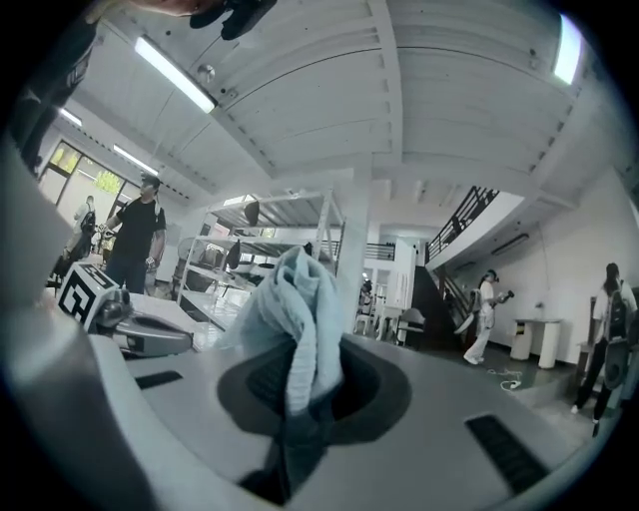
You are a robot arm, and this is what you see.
Of point (213, 157) and point (372, 174), which one is farther from the camera? Answer: Point (213, 157)
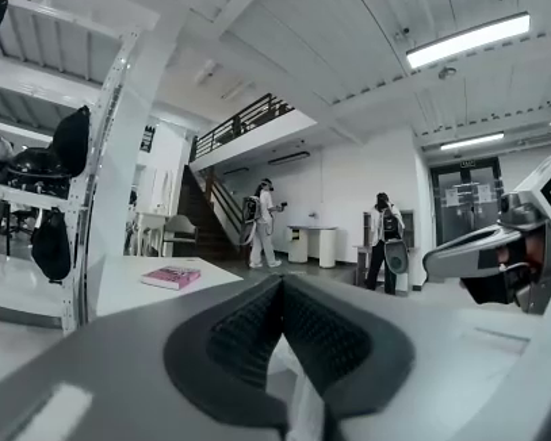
Of point (419, 252) and point (133, 117), which one is farther from the camera? Answer: Point (419, 252)
